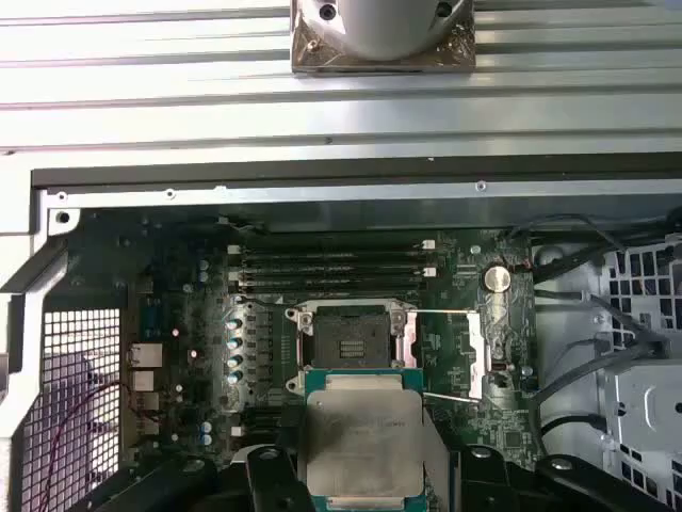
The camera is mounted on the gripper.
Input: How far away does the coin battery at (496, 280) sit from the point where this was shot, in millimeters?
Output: 325 millimeters
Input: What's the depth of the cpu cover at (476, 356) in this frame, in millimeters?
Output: 315 millimeters
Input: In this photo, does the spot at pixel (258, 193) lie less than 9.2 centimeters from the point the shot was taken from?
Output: no
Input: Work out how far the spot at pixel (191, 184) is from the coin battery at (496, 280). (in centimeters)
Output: 23.6 centimeters
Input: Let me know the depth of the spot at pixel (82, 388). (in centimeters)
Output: 25.4 centimeters
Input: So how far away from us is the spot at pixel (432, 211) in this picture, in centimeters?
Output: 27.0 centimeters
